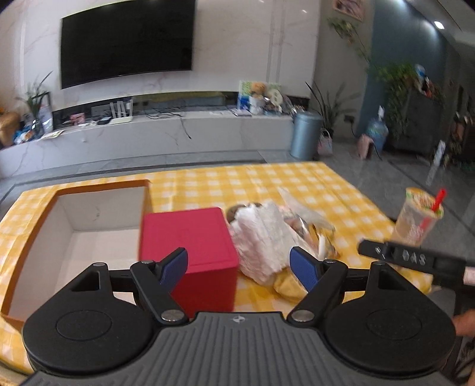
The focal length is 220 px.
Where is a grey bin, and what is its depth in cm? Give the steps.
Location: (305, 133)
Endpoints: (292, 134), (319, 138)
Size in the image = sqrt((319 - 292)**2 + (138 - 134)**2) = 27 px
Physical size ~ 22.5 cm
Distance from the camera = focal length * physical size / size in the image = 220 * 22.5 / 27 = 183.3 cm
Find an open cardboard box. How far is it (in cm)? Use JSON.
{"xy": [89, 232], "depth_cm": 38.4}
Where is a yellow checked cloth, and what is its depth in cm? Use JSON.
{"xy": [207, 184], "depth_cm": 58.0}
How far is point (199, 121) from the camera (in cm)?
162.3
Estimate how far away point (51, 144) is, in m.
1.34
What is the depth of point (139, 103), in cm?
162.5
